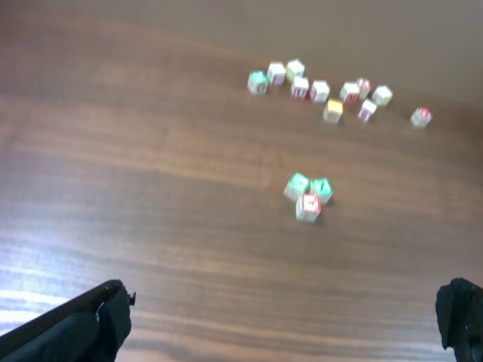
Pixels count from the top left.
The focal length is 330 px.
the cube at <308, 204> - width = 0.039 meters.
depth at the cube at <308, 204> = 0.505 meters.
